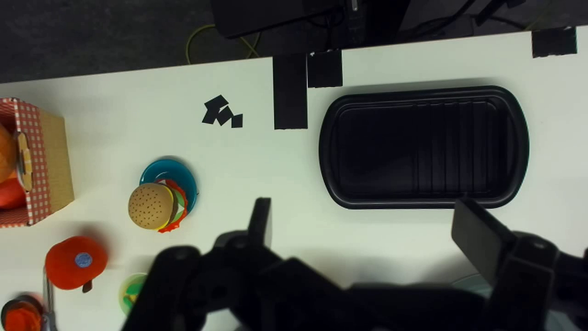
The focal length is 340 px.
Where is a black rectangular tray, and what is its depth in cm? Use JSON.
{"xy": [376, 152], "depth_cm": 46.2}
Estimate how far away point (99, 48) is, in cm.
139.1
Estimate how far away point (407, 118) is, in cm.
45.0
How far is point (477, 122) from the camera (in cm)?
43.2
